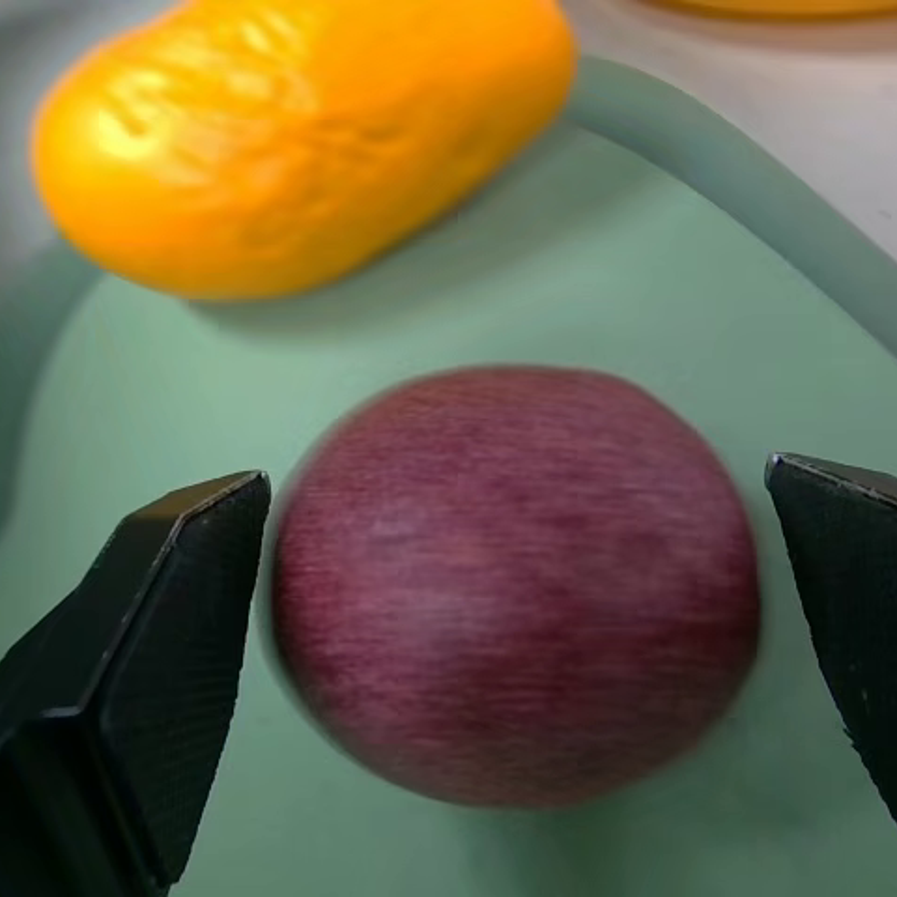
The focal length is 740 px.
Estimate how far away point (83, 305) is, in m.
0.17
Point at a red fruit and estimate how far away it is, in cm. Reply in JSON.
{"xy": [518, 608], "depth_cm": 7.6}
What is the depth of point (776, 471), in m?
0.10
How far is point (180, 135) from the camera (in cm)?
12.6
